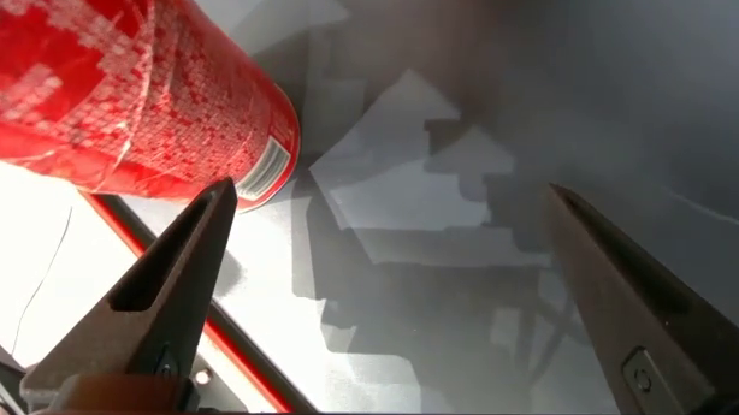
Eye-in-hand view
How far off is the spot at (284, 387) from the spot at (173, 23) in mm?
Answer:
153 mm
I'd like the distance from the camera to the spot at (366, 252). I need it in mm.
Answer:
186 mm
Which would the camera see as farther away: the spot at (86, 283) or the spot at (173, 23)?
Answer:
The spot at (86, 283)
Find the distance between the spot at (510, 7) and the camera. I need it in mm.
Answer:
201 mm
What is the depth value of the spot at (295, 205) in mm?
Answer:
189 mm
I'd like the distance from the camera to the spot at (284, 387). I need it in mm.
Answer:
178 mm
how far between the spot at (295, 205) and the spot at (366, 252)
I need it in mm.
Answer:
41 mm
